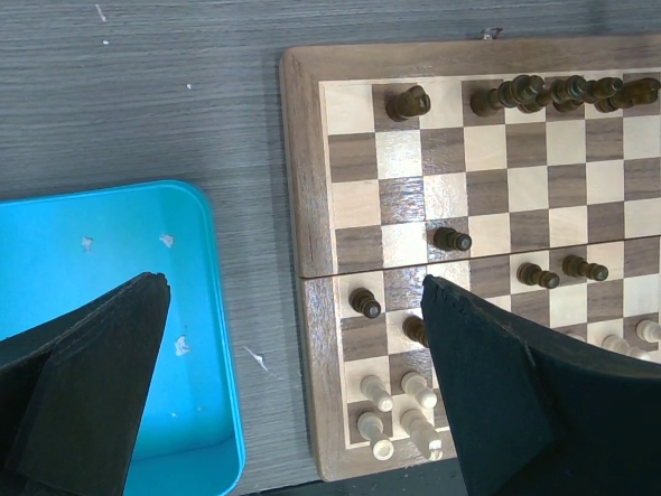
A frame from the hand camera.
Q1. Moving the blue tray located at (25, 261) which way, right or left, would make it less off-centre in the picture?
A1. right

Q2. If a crop mistakenly cut the part of the blue tray located at (25, 261) out of the photo, which half was removed, left or right?
A2. left

